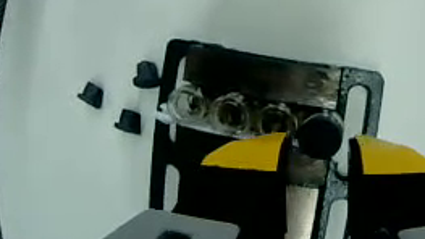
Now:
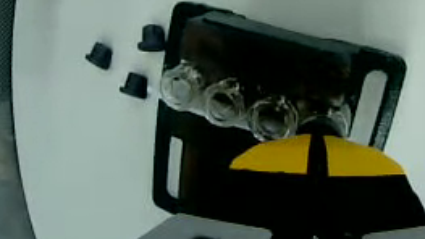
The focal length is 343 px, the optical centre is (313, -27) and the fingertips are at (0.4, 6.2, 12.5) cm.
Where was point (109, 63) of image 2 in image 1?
[100, 102]
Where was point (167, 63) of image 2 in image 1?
[162, 97]
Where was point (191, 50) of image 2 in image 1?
[192, 73]
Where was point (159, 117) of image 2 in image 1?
[154, 151]
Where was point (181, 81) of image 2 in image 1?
[185, 95]
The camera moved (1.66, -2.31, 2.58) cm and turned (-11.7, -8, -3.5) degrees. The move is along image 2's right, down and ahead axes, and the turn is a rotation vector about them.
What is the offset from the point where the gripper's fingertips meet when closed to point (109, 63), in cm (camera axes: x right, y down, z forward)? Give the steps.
Match in image 1: (100, 102)
Lens distortion: too large to triangulate
Depth ≈ 19.6 cm
Right of the camera ≈ -13.7 cm
Down from the camera ≈ 6.1 cm
From the fingertips = (right, down, depth) - fingertips = (-13.7, 6.1, 19.6) - (0.4, 6.2, 12.5) = (-14.1, -0.1, 7.1) cm
Between the fingers? no
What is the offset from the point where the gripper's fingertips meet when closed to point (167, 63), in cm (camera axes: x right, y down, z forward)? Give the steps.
Match in image 1: (162, 97)
Lens distortion: too large to triangulate
Depth ≈ 18.7 cm
Right of the camera ≈ -8.7 cm
Down from the camera ≈ 5.4 cm
From the fingertips = (right, down, depth) - fingertips = (-8.7, 5.4, 18.7) - (0.4, 6.2, 12.5) = (-9.1, -0.8, 6.2) cm
Between the fingers? no
